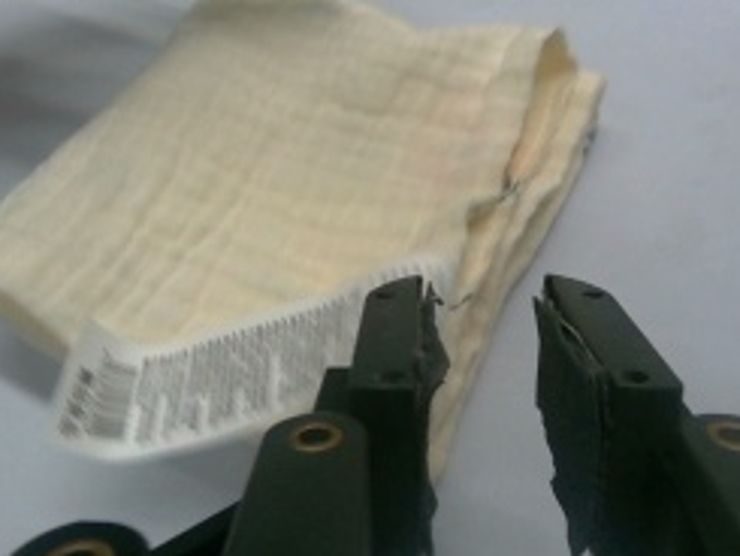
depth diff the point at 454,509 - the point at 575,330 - 2.5 inches
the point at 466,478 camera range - 6.0 inches
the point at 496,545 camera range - 5.6 inches
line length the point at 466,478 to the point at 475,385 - 1.0 inches
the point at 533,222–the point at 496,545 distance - 3.4 inches
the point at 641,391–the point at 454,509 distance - 3.5 inches
